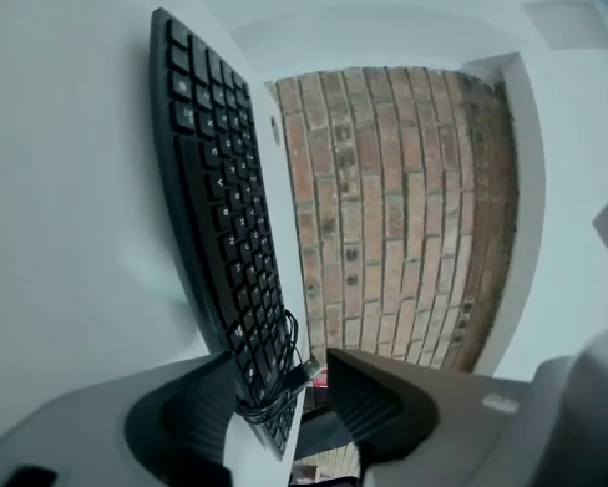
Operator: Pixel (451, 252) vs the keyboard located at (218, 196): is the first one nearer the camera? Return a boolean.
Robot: False
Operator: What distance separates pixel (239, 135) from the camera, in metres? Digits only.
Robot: 0.152
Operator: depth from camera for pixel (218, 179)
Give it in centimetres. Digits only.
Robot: 11.7
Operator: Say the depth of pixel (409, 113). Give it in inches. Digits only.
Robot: 18.1
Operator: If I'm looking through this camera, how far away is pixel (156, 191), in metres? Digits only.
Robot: 0.102
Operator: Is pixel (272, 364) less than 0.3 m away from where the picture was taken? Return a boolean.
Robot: True
